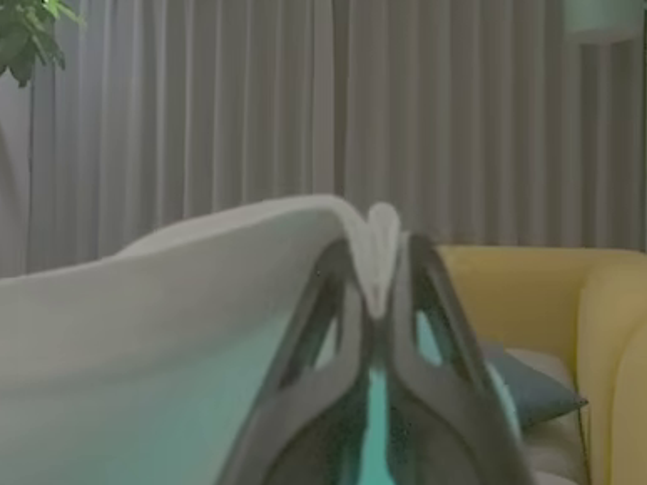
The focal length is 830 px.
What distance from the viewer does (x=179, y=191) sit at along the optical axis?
4.09 metres

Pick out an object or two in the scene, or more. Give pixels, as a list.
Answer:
- garment (2, 433)

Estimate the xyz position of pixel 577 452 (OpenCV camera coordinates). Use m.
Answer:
(0.526, 0.433, 1.697)

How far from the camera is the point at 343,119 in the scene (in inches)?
152.93

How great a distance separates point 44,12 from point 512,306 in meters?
2.31

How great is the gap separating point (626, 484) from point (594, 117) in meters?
2.72

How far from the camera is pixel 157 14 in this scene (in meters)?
4.09

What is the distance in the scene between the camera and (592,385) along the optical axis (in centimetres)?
173.5

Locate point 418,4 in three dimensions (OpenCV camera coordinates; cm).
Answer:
(44.5, -111.5, 377.0)

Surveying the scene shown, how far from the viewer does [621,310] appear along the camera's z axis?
5.476 ft

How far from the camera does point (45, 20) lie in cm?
351.2

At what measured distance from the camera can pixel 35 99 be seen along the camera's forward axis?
4274 mm

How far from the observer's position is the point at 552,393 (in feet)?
5.61
